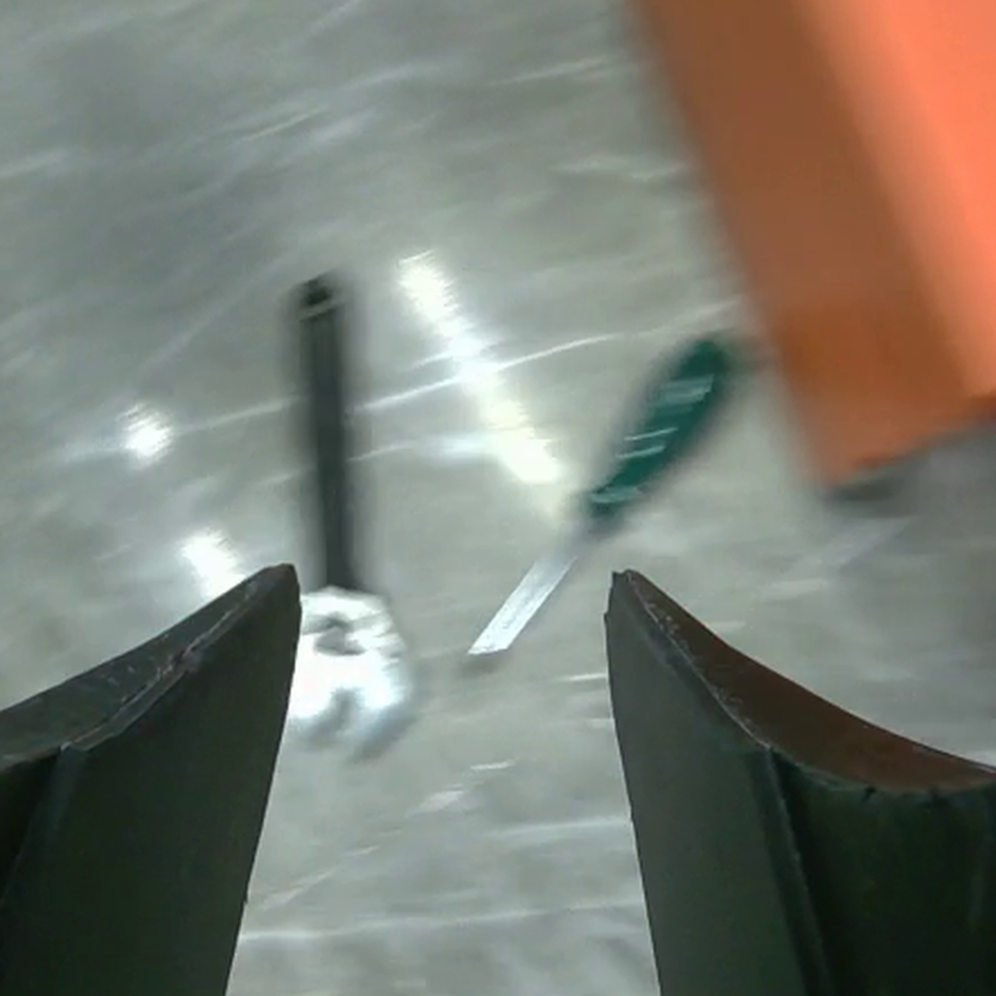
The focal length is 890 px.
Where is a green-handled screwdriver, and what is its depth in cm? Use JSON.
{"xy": [690, 388], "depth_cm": 33.6}
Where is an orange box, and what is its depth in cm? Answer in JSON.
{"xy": [936, 129], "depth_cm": 21.4}
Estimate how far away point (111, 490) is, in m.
0.362
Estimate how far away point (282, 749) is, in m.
0.341
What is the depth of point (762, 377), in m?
0.354
